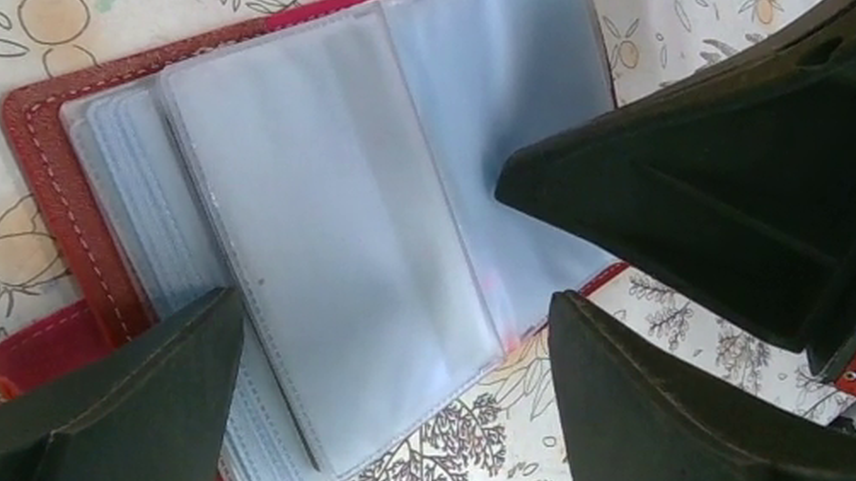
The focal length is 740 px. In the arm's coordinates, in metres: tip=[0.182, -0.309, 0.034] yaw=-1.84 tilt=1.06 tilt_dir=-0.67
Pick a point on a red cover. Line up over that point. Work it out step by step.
Red cover: pixel (34, 132)
Where the gripper would land: (351, 299)
Error right in the image ≈ -0.064 m
Error up in the image ≈ 0.032 m
Image right, in the arm's axes = (cos(yaw), sin(yaw)) = (cos(-1.84), sin(-1.84)) = (-0.266, -0.964)
Image up, in the arm's axes = (-sin(yaw), cos(yaw)) = (0.964, -0.266)
Move = error right × image right + error up × image up = -0.064 × (-0.266, -0.964) + 0.032 × (0.964, -0.266) = (0.048, 0.053) m
Goal = tip + move = (0.182, -0.309) + (0.048, 0.053) = (0.230, -0.256) m
Length of the move = √(0.048² + 0.053²) = 0.072 m
Lined up before moving (within 0.02 m)? 0.072 ≥ 0.02, so no
